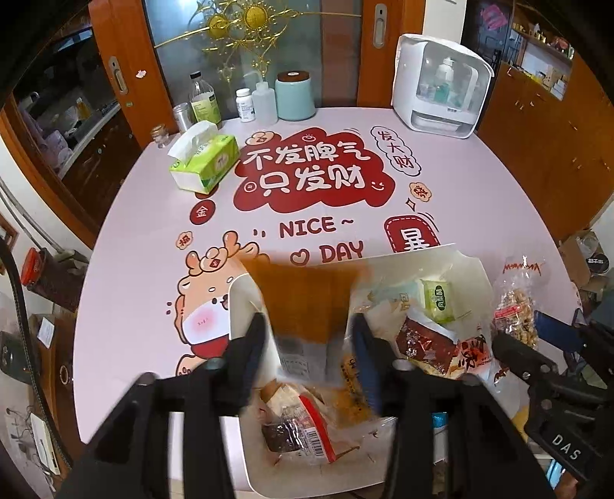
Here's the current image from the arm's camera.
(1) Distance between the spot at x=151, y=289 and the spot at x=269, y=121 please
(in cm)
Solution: about 52.1 centimeters
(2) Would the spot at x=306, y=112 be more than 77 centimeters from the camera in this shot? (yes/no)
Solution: no
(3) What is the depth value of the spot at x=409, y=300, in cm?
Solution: about 30.8 centimeters
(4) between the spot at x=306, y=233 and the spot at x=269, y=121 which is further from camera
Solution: the spot at x=269, y=121
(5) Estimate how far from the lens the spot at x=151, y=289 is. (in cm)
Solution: about 34.3 centimeters
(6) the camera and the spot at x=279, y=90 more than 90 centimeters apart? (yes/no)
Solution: no
